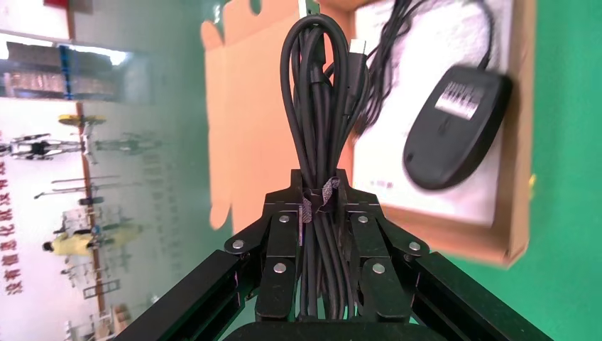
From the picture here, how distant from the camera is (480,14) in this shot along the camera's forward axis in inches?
9.04

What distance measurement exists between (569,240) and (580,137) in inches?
2.80

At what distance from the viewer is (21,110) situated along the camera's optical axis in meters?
4.181

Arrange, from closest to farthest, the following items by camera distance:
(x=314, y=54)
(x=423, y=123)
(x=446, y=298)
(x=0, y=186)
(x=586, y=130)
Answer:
1. (x=446, y=298)
2. (x=314, y=54)
3. (x=586, y=130)
4. (x=423, y=123)
5. (x=0, y=186)

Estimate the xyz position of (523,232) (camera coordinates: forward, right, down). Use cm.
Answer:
(23.1, 16.7, 4.4)

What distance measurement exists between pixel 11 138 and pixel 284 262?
5.636 m

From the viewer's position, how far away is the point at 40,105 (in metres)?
4.276

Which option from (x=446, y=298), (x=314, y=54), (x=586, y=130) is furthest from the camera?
(x=586, y=130)

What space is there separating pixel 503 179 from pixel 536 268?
7.0 centimetres

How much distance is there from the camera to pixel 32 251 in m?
4.199

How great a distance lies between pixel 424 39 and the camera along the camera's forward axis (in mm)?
262

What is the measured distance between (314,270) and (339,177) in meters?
0.048

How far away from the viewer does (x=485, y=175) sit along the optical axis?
244mm

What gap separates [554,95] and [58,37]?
5.667 meters

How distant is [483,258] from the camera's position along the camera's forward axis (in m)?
0.246

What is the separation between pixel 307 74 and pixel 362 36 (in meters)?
0.195

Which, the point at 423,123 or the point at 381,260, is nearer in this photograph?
the point at 381,260

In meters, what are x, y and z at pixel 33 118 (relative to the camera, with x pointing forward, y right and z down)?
(4.237, -3.722, -0.775)

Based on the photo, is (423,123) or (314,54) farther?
(423,123)

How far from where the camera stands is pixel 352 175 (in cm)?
34.0

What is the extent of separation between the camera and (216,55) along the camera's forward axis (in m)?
0.481

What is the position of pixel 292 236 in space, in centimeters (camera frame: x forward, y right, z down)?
(11.1, -0.3, 2.2)

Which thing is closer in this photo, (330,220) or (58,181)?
(330,220)
